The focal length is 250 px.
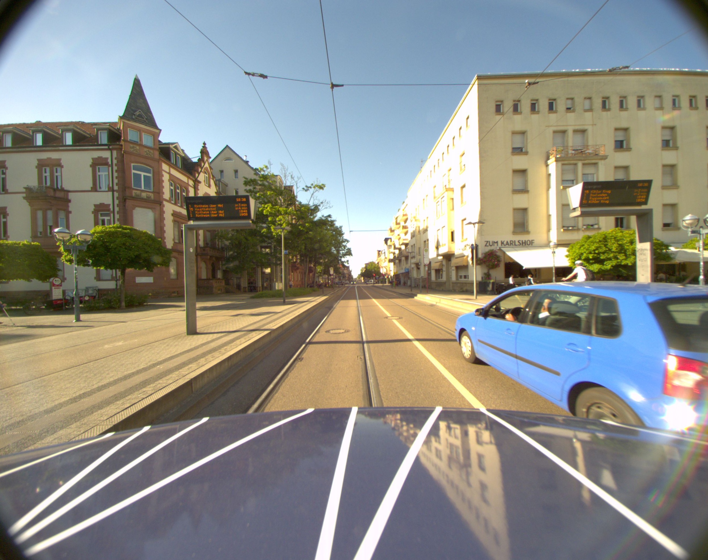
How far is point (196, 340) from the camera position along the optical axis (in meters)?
5.63

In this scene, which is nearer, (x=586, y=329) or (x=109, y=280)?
(x=586, y=329)

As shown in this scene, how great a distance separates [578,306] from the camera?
2434 mm

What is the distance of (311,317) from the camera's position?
10.7 metres

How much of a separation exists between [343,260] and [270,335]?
2230 inches

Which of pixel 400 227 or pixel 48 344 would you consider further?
pixel 400 227

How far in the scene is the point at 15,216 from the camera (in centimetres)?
2175

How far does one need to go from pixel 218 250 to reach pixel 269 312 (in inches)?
951

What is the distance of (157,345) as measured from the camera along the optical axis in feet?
19.5

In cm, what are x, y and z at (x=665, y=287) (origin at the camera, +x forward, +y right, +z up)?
(1331, 1663, -27)

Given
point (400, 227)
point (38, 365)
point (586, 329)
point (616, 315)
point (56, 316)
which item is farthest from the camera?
point (400, 227)

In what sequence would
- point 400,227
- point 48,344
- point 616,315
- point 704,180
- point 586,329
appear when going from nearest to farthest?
point 616,315
point 586,329
point 48,344
point 704,180
point 400,227

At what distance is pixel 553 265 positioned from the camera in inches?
717

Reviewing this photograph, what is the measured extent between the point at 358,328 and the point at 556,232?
2104 cm

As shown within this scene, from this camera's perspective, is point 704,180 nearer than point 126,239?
No

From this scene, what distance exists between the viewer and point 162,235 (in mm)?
23752

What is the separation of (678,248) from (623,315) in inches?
1048

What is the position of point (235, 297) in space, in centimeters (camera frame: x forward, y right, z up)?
(2531, -1222, -146)

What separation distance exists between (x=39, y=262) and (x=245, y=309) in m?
15.3

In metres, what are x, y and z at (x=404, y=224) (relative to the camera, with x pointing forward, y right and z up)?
(54.36, 10.63, 12.73)

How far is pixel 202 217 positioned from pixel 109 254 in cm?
1314

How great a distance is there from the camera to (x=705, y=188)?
828 inches

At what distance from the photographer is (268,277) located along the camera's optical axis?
129ft
